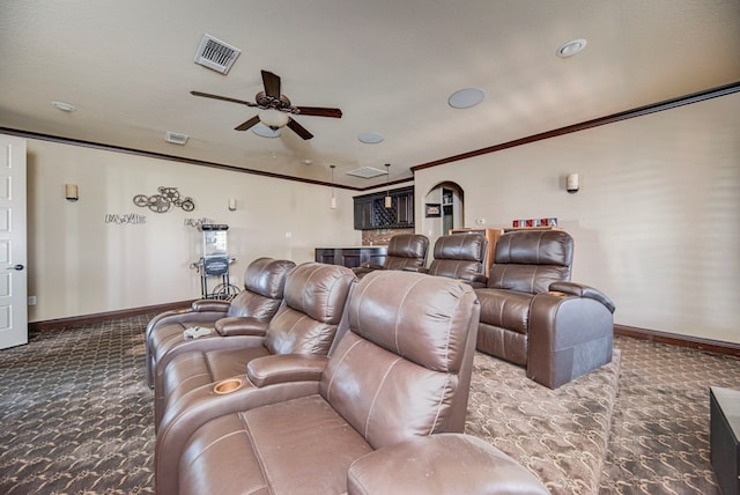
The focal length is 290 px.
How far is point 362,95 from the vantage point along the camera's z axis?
10.0 feet

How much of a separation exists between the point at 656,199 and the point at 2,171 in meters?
7.37

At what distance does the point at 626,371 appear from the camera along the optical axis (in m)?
2.55

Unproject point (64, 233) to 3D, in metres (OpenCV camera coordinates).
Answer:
(-4.26, -0.20, 4.11)

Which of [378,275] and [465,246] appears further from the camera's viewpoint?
[465,246]

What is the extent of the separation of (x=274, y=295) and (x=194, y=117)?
2660 millimetres

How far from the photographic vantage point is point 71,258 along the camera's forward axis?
415 cm

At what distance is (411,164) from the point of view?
5715 millimetres

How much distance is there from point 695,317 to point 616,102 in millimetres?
2477

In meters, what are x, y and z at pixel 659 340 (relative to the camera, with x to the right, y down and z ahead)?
(3.30, 1.06, 3.35)

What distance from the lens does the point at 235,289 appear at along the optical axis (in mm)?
5691

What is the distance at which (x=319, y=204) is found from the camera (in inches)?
283

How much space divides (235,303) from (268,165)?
3840mm

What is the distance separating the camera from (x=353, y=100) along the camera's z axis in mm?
3143

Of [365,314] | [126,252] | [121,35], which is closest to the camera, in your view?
[365,314]

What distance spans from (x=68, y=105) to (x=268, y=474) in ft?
14.3

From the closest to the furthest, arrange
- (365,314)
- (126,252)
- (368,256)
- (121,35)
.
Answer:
(365,314), (121,35), (126,252), (368,256)

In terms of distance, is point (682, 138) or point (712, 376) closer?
point (712, 376)

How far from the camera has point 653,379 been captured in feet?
7.82

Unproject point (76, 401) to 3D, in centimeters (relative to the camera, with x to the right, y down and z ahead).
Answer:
(-210, 111, 211)

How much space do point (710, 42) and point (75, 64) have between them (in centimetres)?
510

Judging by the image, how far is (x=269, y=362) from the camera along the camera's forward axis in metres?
1.30

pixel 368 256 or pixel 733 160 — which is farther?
pixel 368 256
